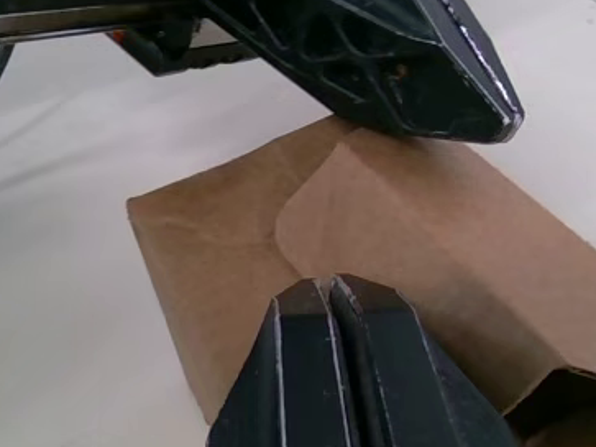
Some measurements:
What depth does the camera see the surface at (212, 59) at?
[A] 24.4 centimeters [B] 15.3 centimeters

[B] 15.3 centimeters

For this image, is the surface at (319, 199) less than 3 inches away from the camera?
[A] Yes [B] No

[B] No

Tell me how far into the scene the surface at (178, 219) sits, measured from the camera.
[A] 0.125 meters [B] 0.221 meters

[A] 0.125 meters

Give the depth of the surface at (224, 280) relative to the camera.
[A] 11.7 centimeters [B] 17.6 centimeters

[A] 11.7 centimeters

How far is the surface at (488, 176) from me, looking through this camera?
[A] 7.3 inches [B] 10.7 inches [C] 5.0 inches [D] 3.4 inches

[C] 5.0 inches

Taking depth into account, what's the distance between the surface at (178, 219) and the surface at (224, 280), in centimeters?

1.7 centimeters

